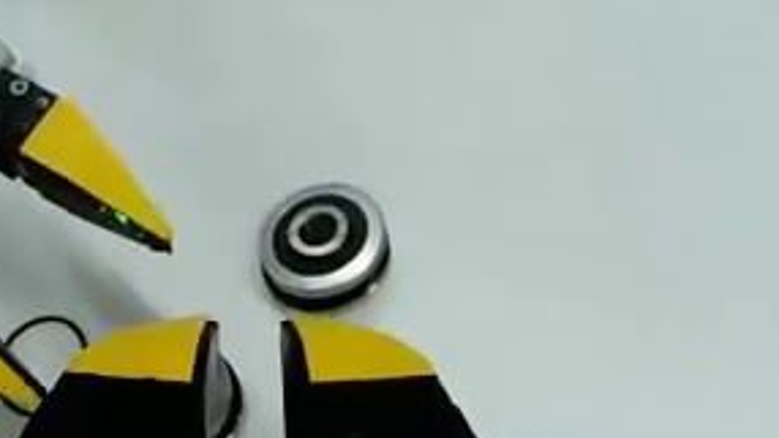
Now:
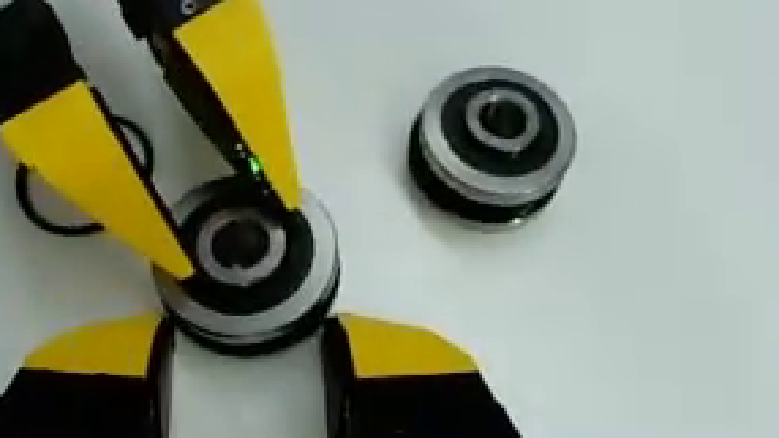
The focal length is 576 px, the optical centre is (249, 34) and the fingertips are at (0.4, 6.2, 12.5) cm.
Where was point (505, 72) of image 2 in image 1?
[315, 188]
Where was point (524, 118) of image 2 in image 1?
[335, 223]
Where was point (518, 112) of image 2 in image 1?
[330, 220]
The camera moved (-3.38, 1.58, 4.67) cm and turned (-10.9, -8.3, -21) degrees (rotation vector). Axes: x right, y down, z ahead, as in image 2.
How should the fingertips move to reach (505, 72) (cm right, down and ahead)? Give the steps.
Match in image 1: (315, 188)
Lens distortion: too large to triangulate
Depth by eye ≈ 14.6 cm
Right of the camera ≈ 7.0 cm
Down from the camera ≈ 1.0 cm
From the fingertips = (right, down, depth) - fingertips = (7.0, 1.0, 14.6) - (0.4, 6.2, 12.5) = (6.6, -5.2, 2.1) cm
Would the fingertips close on that exact spot? no
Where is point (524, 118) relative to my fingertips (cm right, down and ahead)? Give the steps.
Match in image 1: (335, 223)
Lens distortion: too large to triangulate
Depth by eye ≈ 13.2 cm
Right of the camera ≈ 6.9 cm
Down from the camera ≈ 2.1 cm
From the fingertips = (right, down, depth) - fingertips = (6.9, 2.1, 13.2) - (0.4, 6.2, 12.5) = (6.5, -4.1, 0.7) cm
Would the fingertips close on that exact spot? no
